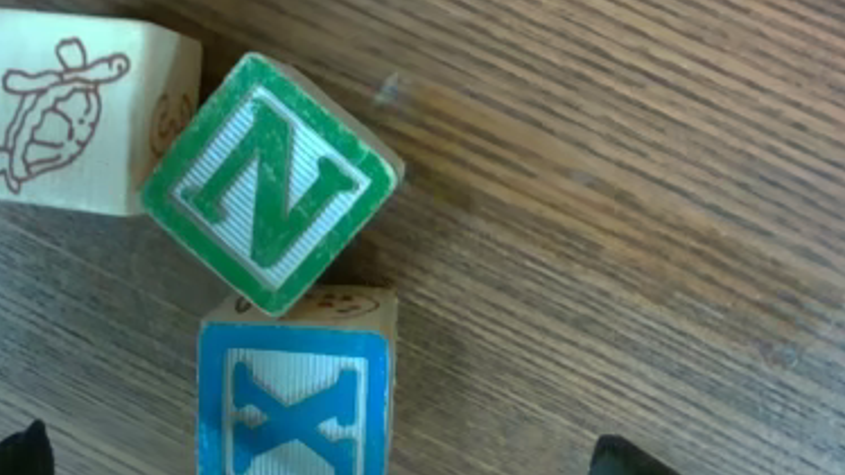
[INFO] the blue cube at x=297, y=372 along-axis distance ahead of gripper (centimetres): 2.0
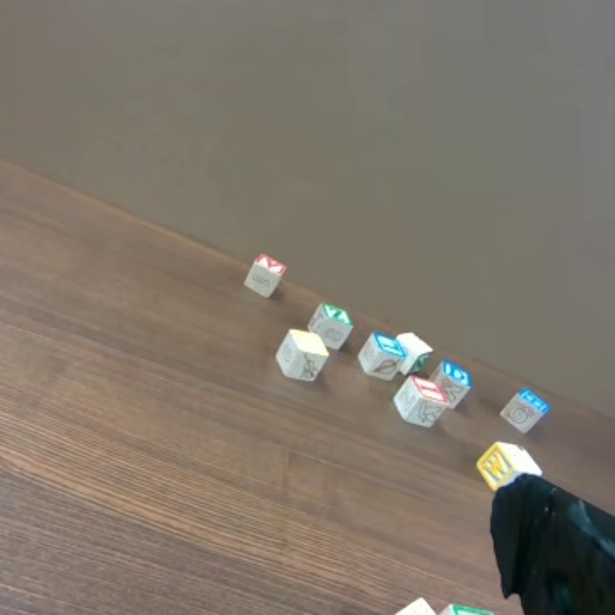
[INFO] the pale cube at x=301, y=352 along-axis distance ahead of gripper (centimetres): 32.7
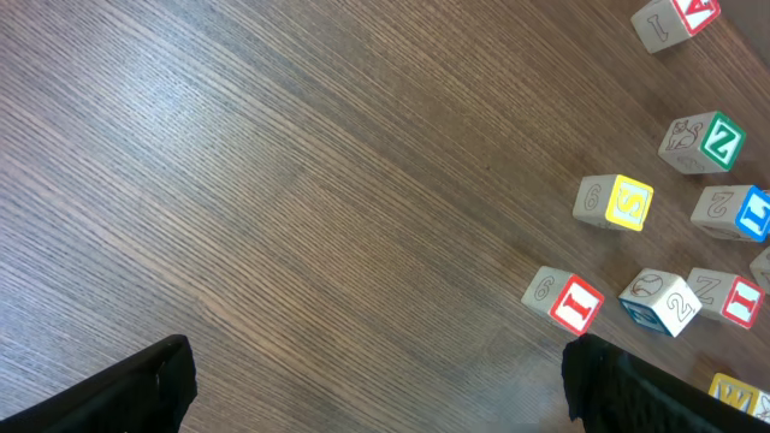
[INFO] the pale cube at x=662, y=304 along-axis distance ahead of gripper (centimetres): 13.1
